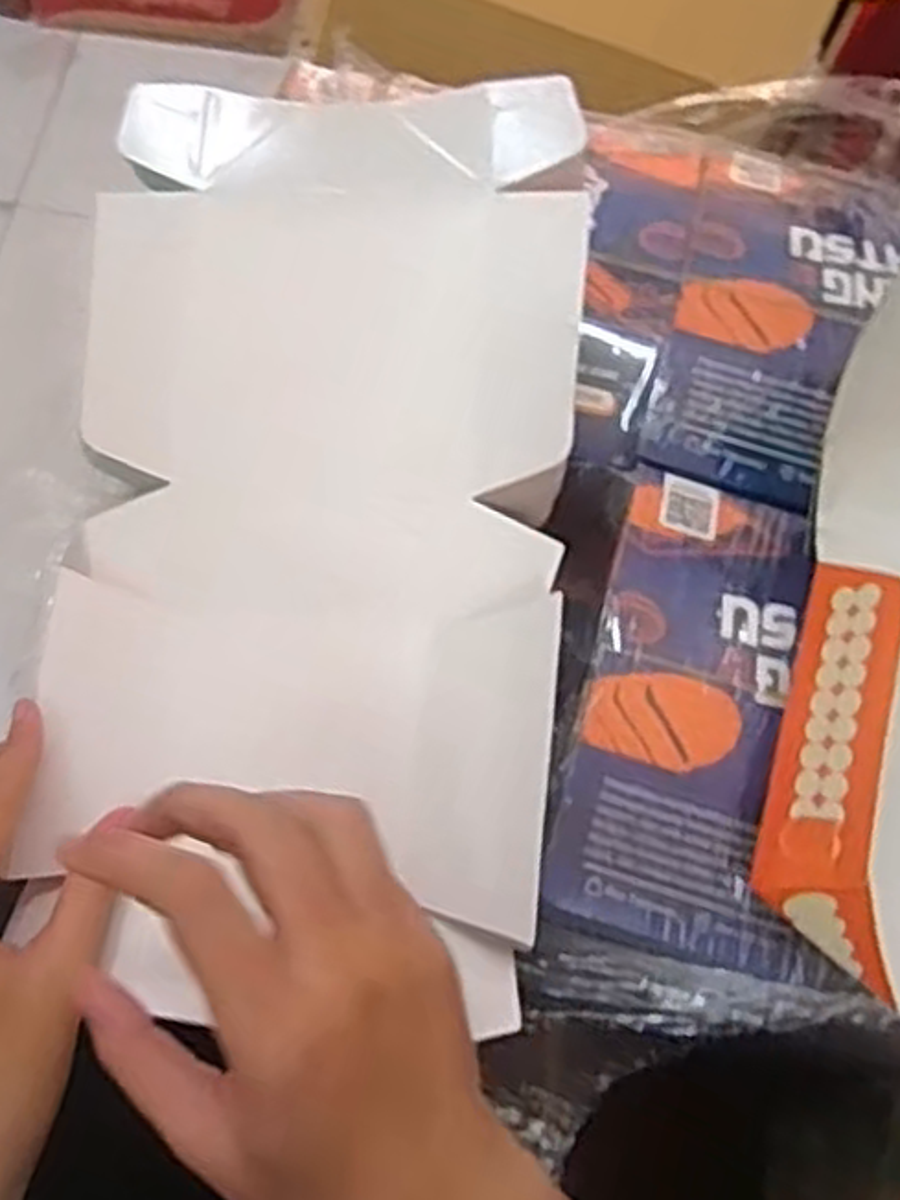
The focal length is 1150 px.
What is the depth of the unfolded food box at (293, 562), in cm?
38.9
